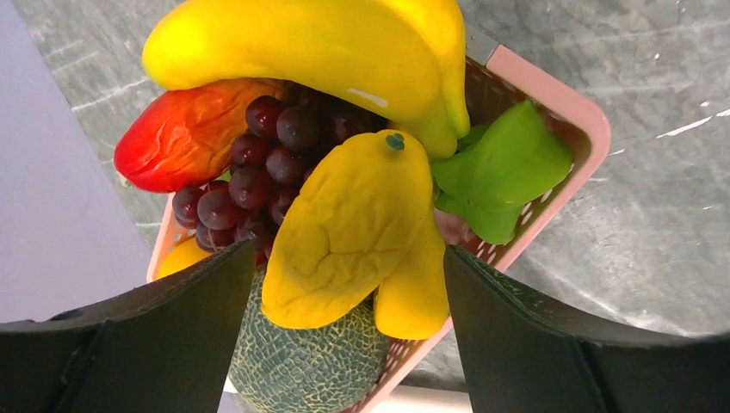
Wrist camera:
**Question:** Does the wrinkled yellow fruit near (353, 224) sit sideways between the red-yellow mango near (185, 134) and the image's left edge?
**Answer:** No

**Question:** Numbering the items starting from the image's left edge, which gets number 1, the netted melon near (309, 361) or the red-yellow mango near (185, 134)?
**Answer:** The red-yellow mango

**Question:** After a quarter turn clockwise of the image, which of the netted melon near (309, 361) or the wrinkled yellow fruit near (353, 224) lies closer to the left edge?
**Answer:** The netted melon

